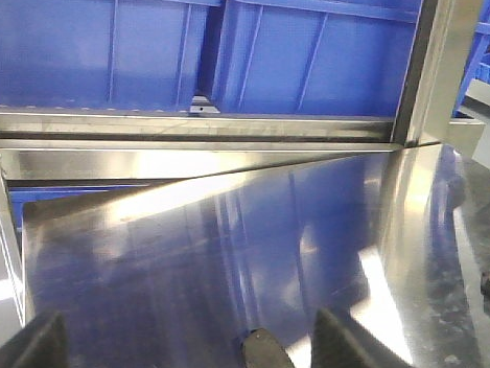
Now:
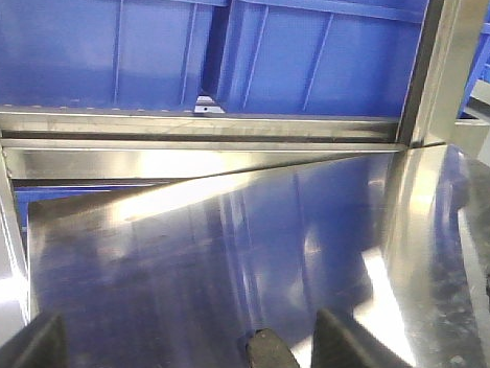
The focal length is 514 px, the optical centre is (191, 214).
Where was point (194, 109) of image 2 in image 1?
[190, 109]
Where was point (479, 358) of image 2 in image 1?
[473, 357]
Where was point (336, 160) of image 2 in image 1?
[331, 160]
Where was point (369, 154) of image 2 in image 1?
[364, 153]
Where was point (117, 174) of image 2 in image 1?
[113, 174]
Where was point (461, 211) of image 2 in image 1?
[456, 210]
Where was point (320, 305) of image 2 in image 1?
[317, 305]
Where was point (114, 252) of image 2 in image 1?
[109, 252]
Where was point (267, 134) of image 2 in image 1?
[263, 134]
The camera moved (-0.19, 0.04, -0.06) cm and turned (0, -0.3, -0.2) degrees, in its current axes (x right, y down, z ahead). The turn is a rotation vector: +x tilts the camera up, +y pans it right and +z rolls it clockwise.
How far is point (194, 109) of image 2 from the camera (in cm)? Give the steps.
In image 1: (190, 109)
Lens distortion: small
Corrected for the turn = (190, 109) rotated by (0, 0.3, 0.2) degrees = (193, 109)
Disparity in x = 193 - 194 = -1 px, too small to triangulate
Depth ≈ 78.6 cm
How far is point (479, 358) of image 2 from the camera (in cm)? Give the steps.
In image 1: (473, 357)
Lens distortion: small
Corrected for the turn = (473, 357) rotated by (0, 0.3, 0.2) degrees = (476, 358)
Disparity in x = 476 - 479 = -3 px, too small to triangulate
Depth ≈ 41.9 cm
